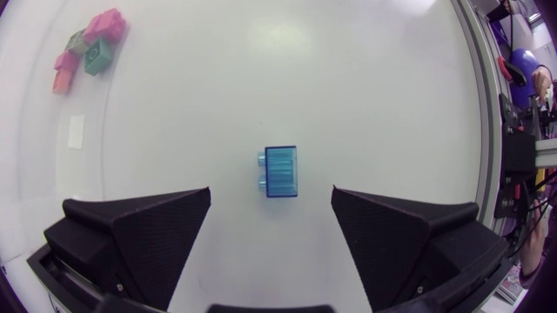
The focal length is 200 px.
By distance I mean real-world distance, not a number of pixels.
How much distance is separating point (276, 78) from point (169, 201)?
123 millimetres

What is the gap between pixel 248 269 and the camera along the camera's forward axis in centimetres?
14.2

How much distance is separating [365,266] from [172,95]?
182 millimetres

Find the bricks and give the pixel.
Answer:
(91,48)

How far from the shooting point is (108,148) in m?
0.151

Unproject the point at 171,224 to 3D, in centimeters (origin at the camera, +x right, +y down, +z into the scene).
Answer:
(-3.9, 3.3, 6.7)

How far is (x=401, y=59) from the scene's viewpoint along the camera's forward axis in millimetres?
155

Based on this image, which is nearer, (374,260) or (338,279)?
(374,260)

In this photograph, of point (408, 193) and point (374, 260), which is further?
point (408, 193)

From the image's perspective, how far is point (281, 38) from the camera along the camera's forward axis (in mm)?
157

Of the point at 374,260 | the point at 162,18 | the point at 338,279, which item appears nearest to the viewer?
the point at 374,260

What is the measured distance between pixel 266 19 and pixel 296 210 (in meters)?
0.170

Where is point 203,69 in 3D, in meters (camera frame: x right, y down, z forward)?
(-0.058, -0.062, 0.156)

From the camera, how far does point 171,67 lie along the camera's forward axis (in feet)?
0.513

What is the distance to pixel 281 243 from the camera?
0.144 meters

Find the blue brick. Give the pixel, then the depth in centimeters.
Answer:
(282, 170), 11.8 centimeters

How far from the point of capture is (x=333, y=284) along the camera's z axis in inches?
5.49

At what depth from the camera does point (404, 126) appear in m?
0.150

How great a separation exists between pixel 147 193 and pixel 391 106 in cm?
23.2
